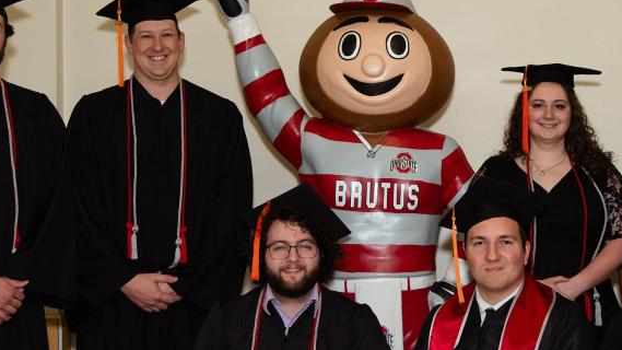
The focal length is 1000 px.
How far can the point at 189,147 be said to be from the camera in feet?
13.5

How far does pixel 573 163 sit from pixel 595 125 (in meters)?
0.89

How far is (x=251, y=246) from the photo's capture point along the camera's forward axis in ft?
12.3

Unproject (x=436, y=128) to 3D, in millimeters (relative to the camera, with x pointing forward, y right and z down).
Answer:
(4913, 623, -230)

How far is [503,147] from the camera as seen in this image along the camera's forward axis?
4.72 meters

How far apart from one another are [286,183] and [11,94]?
1.51 meters

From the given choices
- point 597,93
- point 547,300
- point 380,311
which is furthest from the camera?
point 597,93

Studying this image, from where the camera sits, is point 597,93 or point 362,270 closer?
point 362,270

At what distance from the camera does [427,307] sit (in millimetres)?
4067

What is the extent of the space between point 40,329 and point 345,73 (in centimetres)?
155

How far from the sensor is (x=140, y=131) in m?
4.10

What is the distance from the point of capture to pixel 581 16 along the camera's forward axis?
480cm

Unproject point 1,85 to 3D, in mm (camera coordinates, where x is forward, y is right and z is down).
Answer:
(3901, -1144, -326)

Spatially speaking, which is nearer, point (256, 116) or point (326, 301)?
point (326, 301)

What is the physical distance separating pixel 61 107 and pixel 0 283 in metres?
1.52

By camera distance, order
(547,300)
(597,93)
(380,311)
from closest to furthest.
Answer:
(547,300)
(380,311)
(597,93)

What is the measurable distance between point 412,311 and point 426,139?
730mm

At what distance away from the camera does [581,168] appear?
13.1 feet

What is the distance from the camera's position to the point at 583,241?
152 inches

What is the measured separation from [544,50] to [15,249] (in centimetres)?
262

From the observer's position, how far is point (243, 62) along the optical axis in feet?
14.6

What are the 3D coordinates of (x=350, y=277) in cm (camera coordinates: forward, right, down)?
(407, 16, 42)

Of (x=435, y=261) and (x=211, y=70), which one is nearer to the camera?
(x=435, y=261)
